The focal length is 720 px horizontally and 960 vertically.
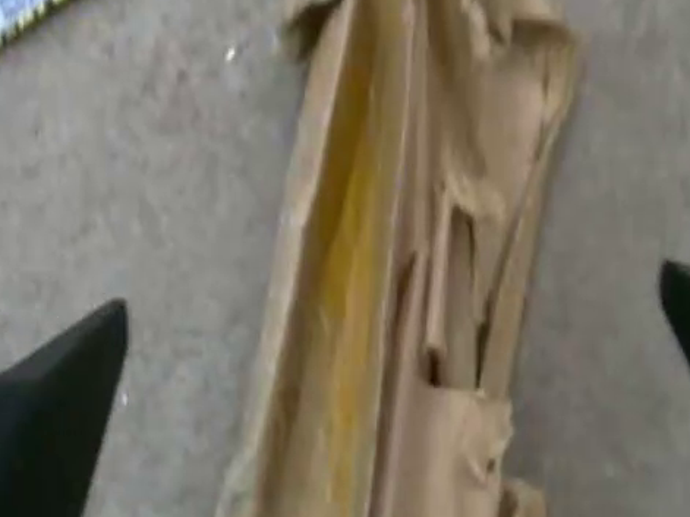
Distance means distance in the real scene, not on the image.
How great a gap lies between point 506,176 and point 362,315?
51 mm

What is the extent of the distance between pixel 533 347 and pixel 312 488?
0.063 meters

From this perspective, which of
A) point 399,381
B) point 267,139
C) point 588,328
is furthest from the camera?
point 267,139

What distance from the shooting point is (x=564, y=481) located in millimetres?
167

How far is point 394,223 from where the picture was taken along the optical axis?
14.3 centimetres

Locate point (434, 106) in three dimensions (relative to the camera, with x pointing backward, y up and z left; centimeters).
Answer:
(-14.8, 2.4, -1.8)

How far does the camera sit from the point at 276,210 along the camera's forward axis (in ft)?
0.654

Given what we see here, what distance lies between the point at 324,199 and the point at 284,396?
0.032m

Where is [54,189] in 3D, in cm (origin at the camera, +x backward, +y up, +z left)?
(-21.7, 1.6, 8.8)

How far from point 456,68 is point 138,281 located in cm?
10.3

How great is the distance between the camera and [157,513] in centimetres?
18.5

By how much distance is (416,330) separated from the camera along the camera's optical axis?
0.144 meters

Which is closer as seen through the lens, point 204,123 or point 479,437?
point 479,437

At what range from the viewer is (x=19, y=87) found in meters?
0.230

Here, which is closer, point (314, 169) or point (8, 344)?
point (314, 169)

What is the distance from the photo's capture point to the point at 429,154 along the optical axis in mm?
147

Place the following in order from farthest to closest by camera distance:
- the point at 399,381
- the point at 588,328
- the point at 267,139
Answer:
1. the point at 267,139
2. the point at 588,328
3. the point at 399,381

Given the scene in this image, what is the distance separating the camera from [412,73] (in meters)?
0.139

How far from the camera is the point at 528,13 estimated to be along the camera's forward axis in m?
0.177

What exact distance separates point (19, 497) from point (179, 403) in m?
0.102

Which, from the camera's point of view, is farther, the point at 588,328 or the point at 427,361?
the point at 588,328

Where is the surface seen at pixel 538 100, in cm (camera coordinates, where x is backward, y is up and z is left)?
(-18.0, 3.0, -4.8)

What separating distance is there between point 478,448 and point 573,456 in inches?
1.35
